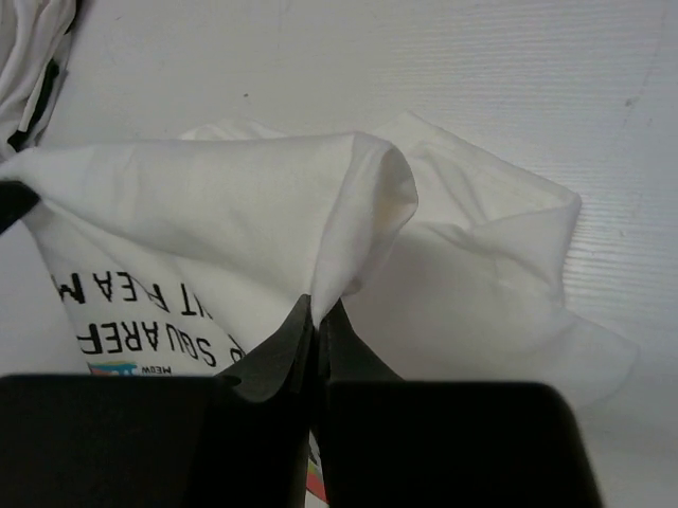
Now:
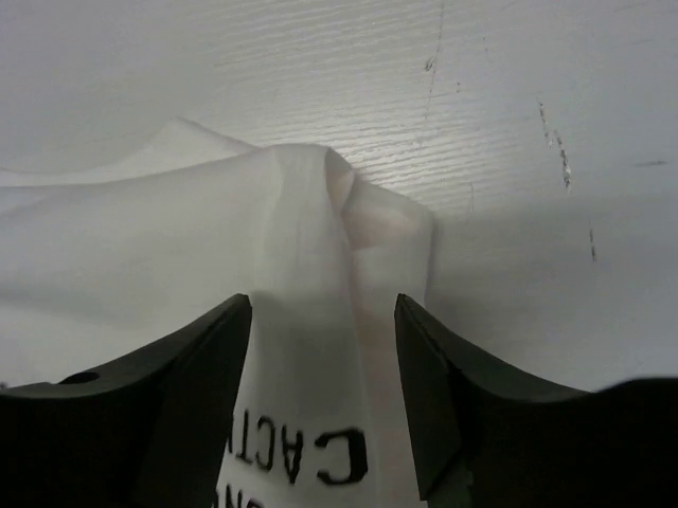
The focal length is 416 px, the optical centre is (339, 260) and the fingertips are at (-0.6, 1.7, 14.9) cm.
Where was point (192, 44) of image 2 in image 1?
[449, 61]
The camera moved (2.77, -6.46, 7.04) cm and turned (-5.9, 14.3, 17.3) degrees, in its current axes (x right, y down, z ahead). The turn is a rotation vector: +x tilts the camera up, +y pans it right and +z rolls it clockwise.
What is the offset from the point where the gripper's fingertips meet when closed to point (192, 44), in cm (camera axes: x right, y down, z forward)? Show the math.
Match in image 1: (449, 61)
Lens distortion: small
Without the rotation = (449, 61) rotated by (5.9, -14.3, -17.3) degrees = (275, 0)
Shift in x = 275 - 192 = 83 px
Pixels from centre = 275 - 339 = -64 px
Depth = (focal length * move right - pixels from centre * move ahead) / shift = (416 * 2.77 - (-64) * 7.04) / 83 = (1152.32 - (-450.56)) / 83 = 1602.88 / 83 = 19.3 cm
Right of the camera = (x - centre x) * depth / focal length = (192 - 339) * 19.3 / 416 = -6.8 cm
Down from the camera = (y - centre y) * depth / focal length = (44 - 260) * 19.3 / 416 = -10.0 cm
Offset = (right, down, depth) - fingertips = (-6.8, -10.0, 19.3) - (-0.6, 1.7, 14.9) = (-6.2, -11.7, 4.4) cm
Between the fingers? no
